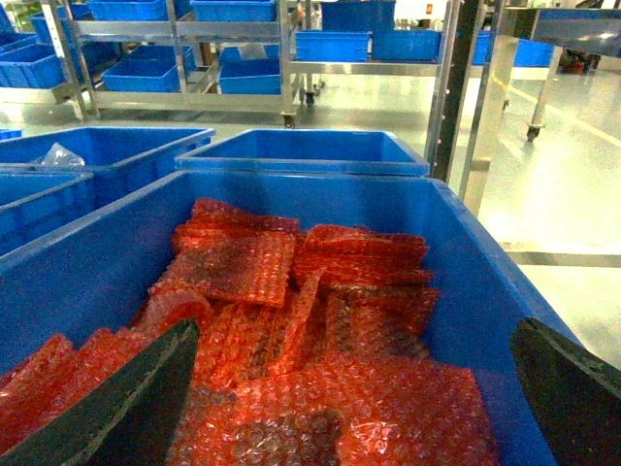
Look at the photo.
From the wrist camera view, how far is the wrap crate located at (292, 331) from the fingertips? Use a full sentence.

The distance from the fingertips to the wrap crate located at (292, 331) is 22.3 centimetres.

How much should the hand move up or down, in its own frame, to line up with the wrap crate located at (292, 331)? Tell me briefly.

It's 15.2 centimetres down.

